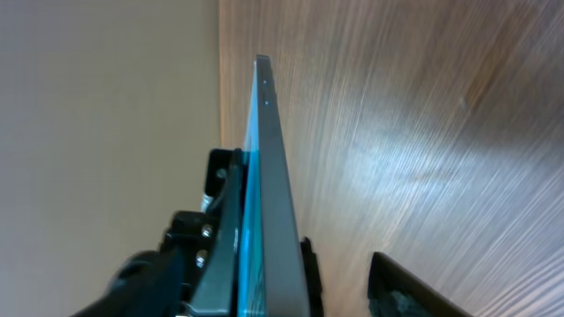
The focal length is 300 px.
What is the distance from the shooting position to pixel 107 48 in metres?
0.394

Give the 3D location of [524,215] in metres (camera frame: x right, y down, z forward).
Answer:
(0.230, 0.054, 0.284)

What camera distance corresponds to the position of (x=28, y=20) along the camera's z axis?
0.322 meters

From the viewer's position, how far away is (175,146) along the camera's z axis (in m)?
0.565

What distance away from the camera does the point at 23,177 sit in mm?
396

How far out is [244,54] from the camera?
478mm

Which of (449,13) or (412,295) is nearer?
(412,295)

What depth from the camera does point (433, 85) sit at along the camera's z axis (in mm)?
294

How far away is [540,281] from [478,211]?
3.35 inches

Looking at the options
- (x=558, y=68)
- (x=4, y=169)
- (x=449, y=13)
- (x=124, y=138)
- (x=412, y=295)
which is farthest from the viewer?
(x=124, y=138)

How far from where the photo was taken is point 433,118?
0.308 metres

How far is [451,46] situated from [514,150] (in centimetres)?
11.0

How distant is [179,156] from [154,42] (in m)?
0.226

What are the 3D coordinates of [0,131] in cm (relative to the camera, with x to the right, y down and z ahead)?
(-34.6, -3.3, 35.3)

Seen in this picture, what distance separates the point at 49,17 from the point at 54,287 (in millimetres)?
463

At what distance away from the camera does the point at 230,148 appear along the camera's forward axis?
24.85 inches

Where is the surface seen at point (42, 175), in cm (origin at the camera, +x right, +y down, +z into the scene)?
(-34.4, 2.4, 41.3)

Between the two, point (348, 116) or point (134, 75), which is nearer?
point (348, 116)

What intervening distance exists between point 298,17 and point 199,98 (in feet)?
0.847

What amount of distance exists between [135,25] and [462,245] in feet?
1.655

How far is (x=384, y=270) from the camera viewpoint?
0.082 meters

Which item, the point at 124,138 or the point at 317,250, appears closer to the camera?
the point at 124,138

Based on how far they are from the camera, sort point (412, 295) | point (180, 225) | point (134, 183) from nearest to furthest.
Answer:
point (412, 295) < point (180, 225) < point (134, 183)
